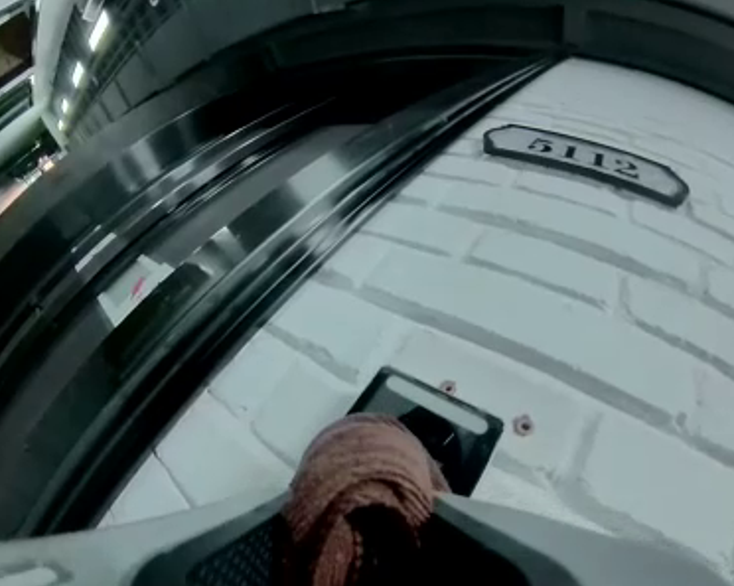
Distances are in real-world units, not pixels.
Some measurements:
* **distance the spot at pixel (220, 446) to the spot at pixel (389, 294):** 6 in.
* **the spot at pixel (358, 362) minus the spot at pixel (352, 531) depth:** 5 in.
* **estimated 3D distance, the spot at pixel (358, 362) to the spot at pixel (326, 194):** 6 in.
* **further back: the spot at pixel (133, 152) or the spot at pixel (220, 446):** The spot at pixel (133, 152).
* **the spot at pixel (326, 194) behind the spot at pixel (389, 294) (depth):** 2 in.
